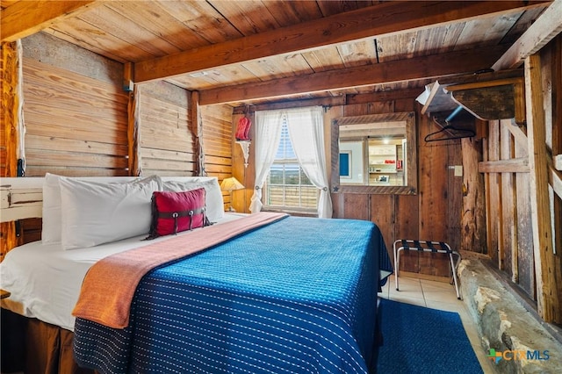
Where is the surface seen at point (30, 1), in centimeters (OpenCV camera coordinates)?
(-156, -116, 161)

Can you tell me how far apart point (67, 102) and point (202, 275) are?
6.60 ft

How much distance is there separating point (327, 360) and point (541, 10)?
2505mm

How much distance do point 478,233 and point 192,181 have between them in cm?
310

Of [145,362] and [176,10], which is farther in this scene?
[176,10]

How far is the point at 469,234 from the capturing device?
9.00ft

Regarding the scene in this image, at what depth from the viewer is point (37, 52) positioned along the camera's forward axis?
194 cm

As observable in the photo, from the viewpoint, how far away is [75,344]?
3.98 ft

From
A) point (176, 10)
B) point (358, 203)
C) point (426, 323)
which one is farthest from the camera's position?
point (358, 203)

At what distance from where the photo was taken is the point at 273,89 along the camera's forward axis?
3.07 meters

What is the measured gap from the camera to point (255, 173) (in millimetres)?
4000

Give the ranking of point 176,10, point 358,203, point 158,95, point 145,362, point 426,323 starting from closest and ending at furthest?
1. point 145,362
2. point 176,10
3. point 426,323
4. point 158,95
5. point 358,203

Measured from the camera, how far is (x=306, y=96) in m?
3.59

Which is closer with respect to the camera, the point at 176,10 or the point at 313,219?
the point at 176,10

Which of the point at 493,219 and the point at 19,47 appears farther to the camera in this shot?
the point at 493,219

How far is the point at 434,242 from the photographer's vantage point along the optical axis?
2.95 metres

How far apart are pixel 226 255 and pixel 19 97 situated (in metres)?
1.82

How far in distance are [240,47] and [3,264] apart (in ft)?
7.12

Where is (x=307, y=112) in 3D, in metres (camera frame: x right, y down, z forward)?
(0.38, -1.06, 3.68)

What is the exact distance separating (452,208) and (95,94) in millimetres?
3952

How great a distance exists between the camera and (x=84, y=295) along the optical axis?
48.4 inches

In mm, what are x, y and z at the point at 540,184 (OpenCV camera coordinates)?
(1361, -12, 1356)

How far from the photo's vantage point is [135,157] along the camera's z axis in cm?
260
